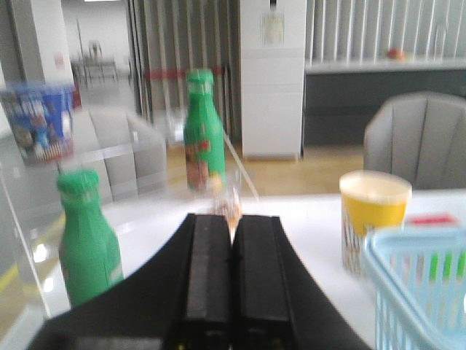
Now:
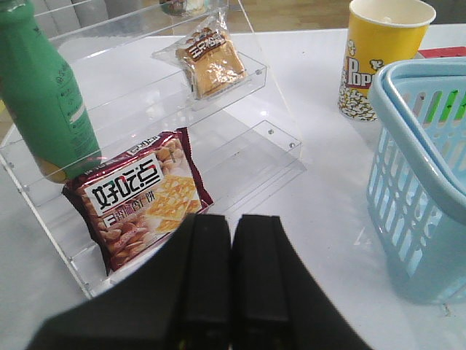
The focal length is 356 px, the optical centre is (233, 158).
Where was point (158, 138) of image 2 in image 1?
hidden
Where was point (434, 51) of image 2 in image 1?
[421, 218]
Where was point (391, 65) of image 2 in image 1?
[375, 234]
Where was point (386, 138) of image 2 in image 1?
[381, 296]
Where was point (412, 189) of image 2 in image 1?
[408, 344]
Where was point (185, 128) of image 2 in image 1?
hidden
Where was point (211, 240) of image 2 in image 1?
on the gripper
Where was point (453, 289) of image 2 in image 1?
out of view
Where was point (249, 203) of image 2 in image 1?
out of view
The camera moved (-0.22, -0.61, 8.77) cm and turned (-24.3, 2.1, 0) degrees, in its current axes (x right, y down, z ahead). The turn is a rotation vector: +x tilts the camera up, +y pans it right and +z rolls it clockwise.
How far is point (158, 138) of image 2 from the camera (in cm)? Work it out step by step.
Same point in image 1: hidden, so can't triangulate
Depth by eye ≈ 40.4 cm
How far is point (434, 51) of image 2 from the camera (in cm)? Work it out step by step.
Same point in image 1: (421, 218)
Lens distortion: small
Corrected for the turn = (421, 218) rotated by (24.3, -2.1, 0) degrees = (408, 65)
Shift in x = 408 − 434 = -26 px
Pixels from centre = 408 − 233 = 175 px
Depth = (focal length × move right − pixels from centre × move ahead) / shift = (356 × (-0.22) − 175 × 8.77) / (-26) = (-78.32 − 1534.75) / (-26) = -1613.07 / (-26) = 62.0 cm
